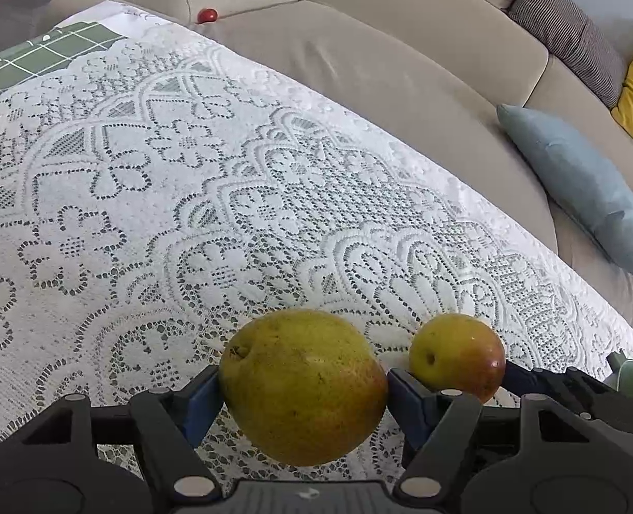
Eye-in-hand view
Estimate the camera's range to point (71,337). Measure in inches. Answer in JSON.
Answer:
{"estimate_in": 6.5}
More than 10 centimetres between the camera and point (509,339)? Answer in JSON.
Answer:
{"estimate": true}
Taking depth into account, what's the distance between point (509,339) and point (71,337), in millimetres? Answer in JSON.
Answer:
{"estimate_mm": 342}
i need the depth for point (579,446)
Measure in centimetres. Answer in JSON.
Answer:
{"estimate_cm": 6.0}
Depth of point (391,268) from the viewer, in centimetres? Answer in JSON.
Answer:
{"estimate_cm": 30.6}
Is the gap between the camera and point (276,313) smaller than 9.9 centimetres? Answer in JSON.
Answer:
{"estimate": false}
